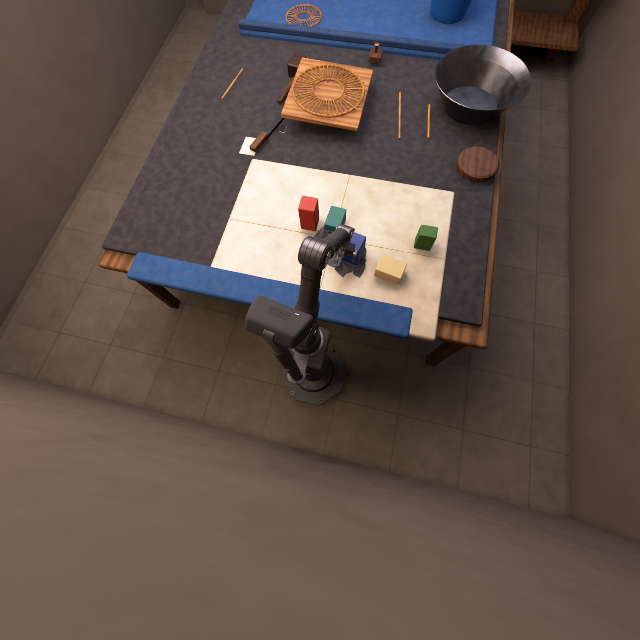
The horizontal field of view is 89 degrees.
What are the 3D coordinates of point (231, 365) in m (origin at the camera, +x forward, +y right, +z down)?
(2.444, -0.668, 0.343)

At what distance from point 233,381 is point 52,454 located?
180.9 cm

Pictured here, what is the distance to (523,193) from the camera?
9.355ft

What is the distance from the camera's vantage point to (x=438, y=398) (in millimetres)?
2315

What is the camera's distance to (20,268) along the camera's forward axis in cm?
266.5

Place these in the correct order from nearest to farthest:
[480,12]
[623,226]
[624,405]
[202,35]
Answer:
[624,405] < [623,226] < [480,12] < [202,35]

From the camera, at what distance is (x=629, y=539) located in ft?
5.38

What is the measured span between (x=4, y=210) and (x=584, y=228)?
4.46 m

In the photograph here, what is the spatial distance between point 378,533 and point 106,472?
1.714ft

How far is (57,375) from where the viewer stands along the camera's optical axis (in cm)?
246.5

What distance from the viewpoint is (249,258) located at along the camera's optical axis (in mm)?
1800

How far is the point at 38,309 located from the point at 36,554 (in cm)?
313.7

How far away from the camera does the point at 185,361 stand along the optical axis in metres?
2.47

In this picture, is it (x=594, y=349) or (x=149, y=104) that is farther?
(x=149, y=104)

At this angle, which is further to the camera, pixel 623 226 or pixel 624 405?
pixel 623 226

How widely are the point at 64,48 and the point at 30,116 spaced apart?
0.67 meters

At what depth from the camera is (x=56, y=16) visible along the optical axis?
8.302 ft

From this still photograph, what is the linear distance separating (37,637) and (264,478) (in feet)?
2.38

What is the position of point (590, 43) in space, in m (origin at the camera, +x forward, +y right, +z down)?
(3.008, 2.512, -2.568)

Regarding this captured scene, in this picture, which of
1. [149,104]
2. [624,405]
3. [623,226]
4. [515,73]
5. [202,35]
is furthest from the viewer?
[202,35]

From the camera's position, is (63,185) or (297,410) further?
(63,185)

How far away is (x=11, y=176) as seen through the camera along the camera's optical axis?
2460 mm

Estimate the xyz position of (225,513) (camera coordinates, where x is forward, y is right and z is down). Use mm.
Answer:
(527, -154, 315)
